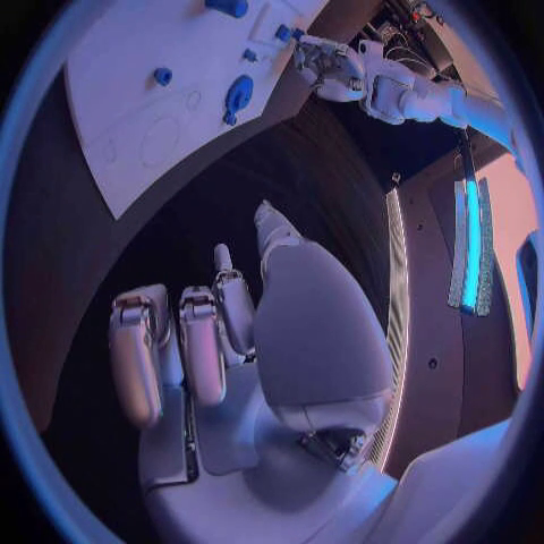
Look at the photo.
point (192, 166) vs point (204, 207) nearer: point (192, 166)
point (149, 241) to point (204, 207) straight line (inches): 5.5
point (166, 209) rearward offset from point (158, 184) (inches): 2.1
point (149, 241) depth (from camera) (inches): 9.3
